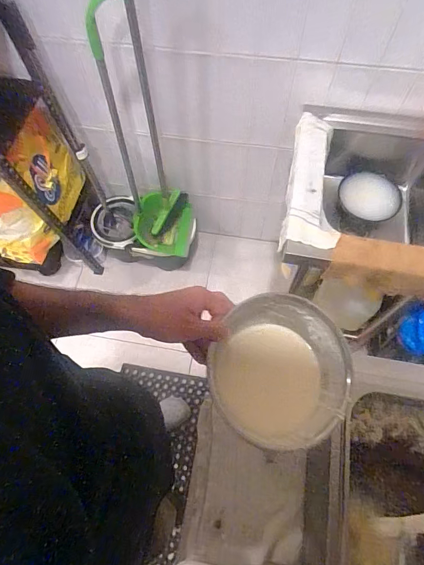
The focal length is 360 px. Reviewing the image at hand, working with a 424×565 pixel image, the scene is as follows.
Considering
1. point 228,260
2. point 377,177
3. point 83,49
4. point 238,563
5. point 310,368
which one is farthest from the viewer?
point 228,260

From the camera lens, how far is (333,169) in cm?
115.0

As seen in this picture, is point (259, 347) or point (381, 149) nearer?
point (259, 347)

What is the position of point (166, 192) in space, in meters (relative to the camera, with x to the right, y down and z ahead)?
(-0.190, -0.382, 1.489)

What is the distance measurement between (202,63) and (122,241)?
770 millimetres

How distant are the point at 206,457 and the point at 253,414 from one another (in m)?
0.187

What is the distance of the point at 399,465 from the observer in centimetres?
54.7

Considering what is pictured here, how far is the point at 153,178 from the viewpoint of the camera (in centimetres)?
145.5

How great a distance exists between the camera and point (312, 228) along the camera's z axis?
87.3cm

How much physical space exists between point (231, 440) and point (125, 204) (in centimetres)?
119.5

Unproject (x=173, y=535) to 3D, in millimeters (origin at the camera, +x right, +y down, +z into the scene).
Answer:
(-65, 428, 613)

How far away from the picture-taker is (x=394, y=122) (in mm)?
1008

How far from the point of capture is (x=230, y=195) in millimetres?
1489

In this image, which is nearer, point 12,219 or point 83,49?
point 83,49

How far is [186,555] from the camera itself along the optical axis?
23.50 inches

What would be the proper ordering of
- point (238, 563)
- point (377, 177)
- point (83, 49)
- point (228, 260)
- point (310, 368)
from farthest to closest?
point (228, 260)
point (377, 177)
point (83, 49)
point (238, 563)
point (310, 368)

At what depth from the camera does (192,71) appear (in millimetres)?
1004

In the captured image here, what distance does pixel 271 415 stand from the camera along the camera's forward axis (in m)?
0.532

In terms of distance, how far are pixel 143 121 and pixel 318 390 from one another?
1043 millimetres

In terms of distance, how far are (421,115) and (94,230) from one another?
1.267 metres

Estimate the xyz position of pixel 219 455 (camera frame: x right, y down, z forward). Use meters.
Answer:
(0.012, 0.315, 0.659)

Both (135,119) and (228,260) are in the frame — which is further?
(228,260)

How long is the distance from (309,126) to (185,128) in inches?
16.98
